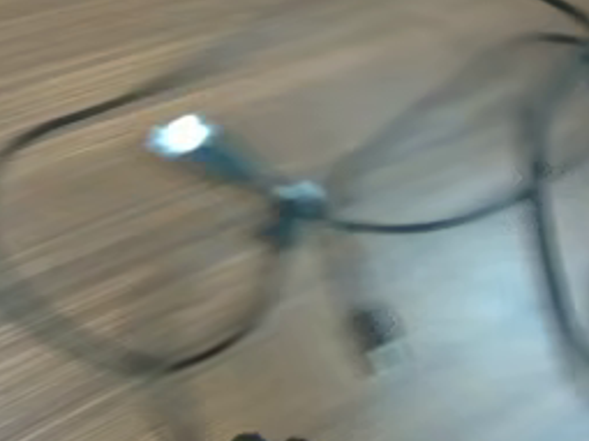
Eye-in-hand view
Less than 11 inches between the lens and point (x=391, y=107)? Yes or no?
no
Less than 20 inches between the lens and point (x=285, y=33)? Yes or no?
yes
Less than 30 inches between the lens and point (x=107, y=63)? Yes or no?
yes
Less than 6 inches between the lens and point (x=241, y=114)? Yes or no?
no
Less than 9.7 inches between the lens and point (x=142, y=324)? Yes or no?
no
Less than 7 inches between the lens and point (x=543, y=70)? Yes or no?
no
